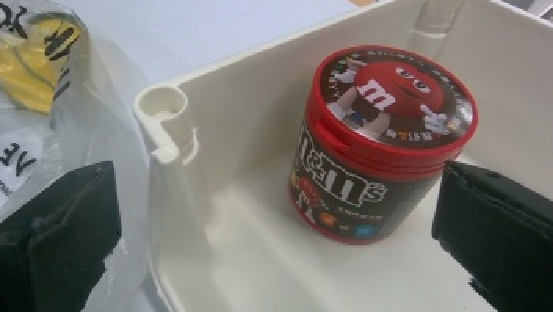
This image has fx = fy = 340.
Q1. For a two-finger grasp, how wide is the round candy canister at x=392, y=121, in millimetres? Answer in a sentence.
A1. In reality, the round candy canister at x=392, y=121 is 61 mm wide.

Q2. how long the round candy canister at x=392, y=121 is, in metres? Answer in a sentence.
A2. The true length of the round candy canister at x=392, y=121, not its pixel size, is 0.094 m.

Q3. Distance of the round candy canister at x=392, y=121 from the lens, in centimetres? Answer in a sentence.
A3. The estimated depth of the round candy canister at x=392, y=121 from the camera is 12.3 cm.

